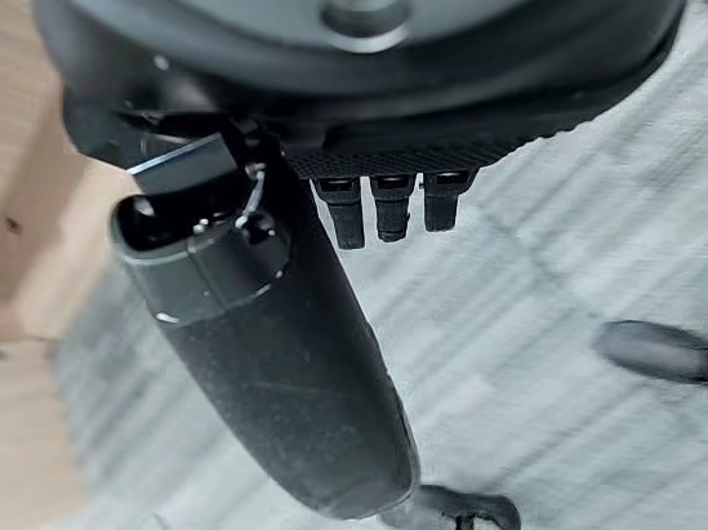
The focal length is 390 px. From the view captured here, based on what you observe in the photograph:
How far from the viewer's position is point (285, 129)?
0.064 meters

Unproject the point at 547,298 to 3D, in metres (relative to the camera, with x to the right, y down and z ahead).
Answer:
(0.272, 0.047, 0.558)

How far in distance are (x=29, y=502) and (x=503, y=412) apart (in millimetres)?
998

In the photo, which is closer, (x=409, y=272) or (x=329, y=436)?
(x=329, y=436)

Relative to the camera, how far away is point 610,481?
0.525 metres

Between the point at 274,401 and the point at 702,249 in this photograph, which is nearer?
the point at 274,401

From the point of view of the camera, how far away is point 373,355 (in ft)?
0.281

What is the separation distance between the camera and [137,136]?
60 millimetres

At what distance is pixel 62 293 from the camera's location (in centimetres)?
95.6

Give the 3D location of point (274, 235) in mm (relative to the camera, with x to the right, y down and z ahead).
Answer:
(-13, -5, 63)

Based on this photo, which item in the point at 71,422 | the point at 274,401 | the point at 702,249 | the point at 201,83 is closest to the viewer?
the point at 201,83

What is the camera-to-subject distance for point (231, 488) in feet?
2.601

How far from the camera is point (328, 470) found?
0.081 meters

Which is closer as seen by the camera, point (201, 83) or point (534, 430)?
point (201, 83)

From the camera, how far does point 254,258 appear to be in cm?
6.2

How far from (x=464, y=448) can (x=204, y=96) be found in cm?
65.2

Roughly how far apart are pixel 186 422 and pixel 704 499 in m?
0.878

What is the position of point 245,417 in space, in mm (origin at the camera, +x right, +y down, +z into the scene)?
(-21, 29, 74)

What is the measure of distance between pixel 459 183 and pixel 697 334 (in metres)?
0.563

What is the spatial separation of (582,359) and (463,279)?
7.50 inches

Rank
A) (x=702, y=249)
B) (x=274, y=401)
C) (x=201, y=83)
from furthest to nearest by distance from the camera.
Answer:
(x=702, y=249) > (x=274, y=401) > (x=201, y=83)

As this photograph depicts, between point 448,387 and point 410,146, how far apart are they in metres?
0.595

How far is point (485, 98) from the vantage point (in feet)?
0.185
